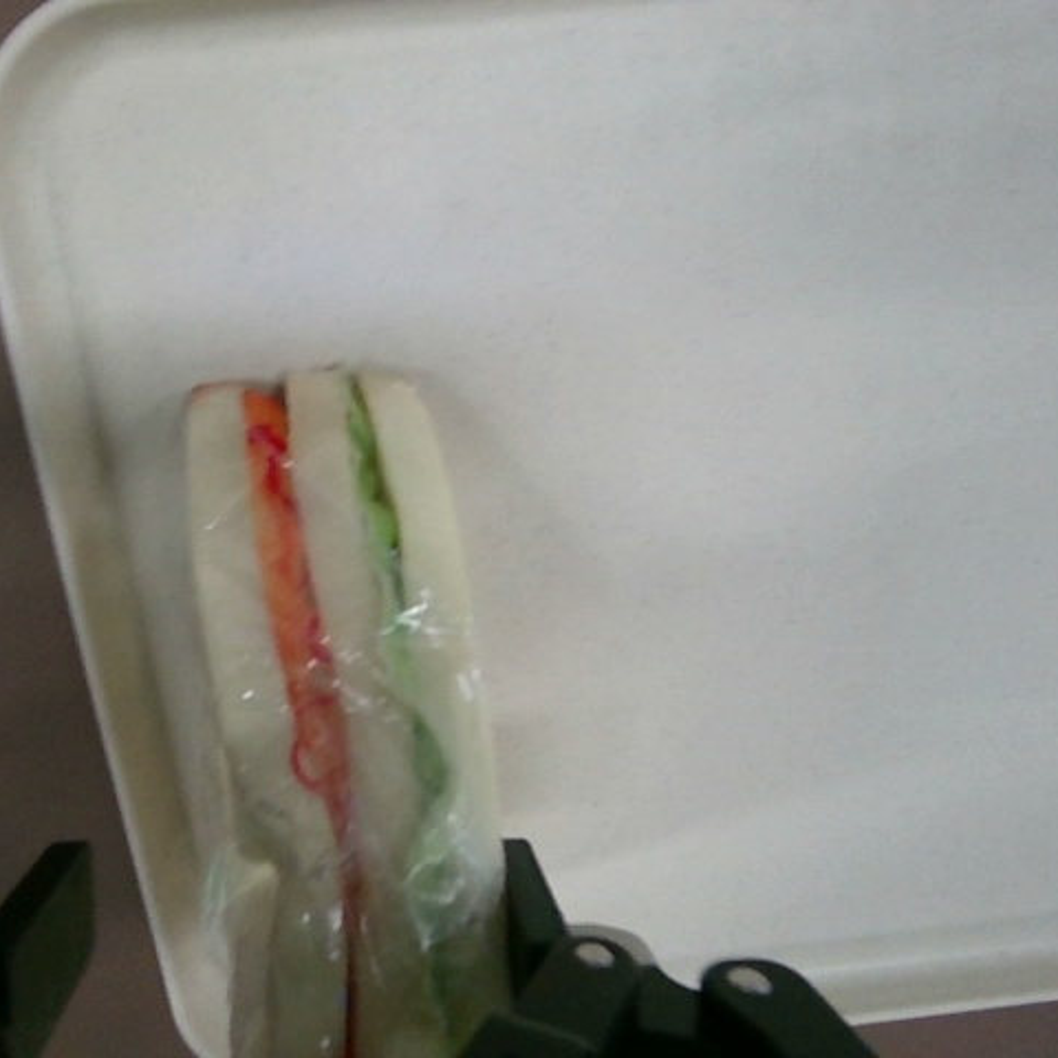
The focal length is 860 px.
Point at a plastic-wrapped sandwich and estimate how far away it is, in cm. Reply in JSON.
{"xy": [362, 865], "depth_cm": 13.1}
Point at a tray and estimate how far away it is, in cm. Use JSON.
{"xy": [739, 281], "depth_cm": 18.6}
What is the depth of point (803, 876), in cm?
23.4
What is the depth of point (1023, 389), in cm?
19.7
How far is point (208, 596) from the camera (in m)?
0.143
